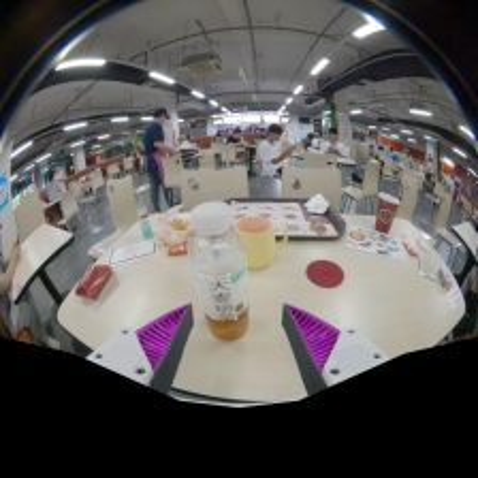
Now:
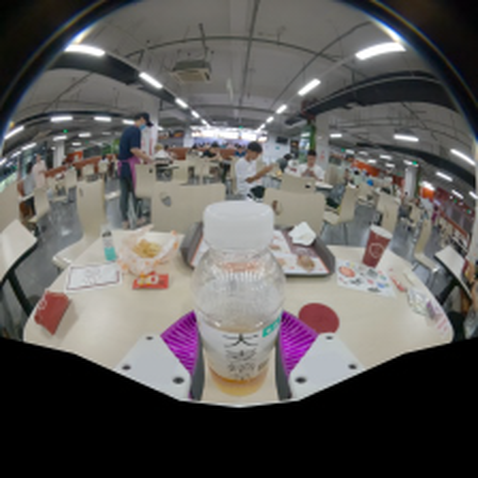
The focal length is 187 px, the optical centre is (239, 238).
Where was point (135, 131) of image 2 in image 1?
[156, 126]
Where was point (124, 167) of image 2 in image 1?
[150, 161]
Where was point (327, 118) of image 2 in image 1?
[345, 95]
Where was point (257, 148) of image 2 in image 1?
[278, 129]
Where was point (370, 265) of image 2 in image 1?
[381, 231]
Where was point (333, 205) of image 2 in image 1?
[358, 180]
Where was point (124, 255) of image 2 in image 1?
[160, 229]
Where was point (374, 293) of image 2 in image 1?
[383, 255]
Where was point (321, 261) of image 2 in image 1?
[332, 226]
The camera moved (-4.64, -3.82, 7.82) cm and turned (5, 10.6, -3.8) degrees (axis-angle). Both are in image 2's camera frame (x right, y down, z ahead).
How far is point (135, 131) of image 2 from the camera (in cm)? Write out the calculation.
Same point in image 1: (156, 126)
Lens distortion: too large to triangulate
Estimated depth ~ 160.3 cm
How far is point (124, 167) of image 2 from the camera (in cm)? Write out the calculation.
Same point in image 1: (150, 161)
Lens distortion: too large to triangulate
Estimated depth ~ 180.4 cm
